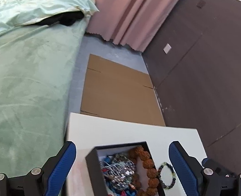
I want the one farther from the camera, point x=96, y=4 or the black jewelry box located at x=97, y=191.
point x=96, y=4
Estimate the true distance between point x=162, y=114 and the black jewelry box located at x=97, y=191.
~1.066 metres
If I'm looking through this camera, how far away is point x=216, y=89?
~0.742 metres
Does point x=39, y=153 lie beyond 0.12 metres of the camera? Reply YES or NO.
YES
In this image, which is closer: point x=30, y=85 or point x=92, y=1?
point x=30, y=85
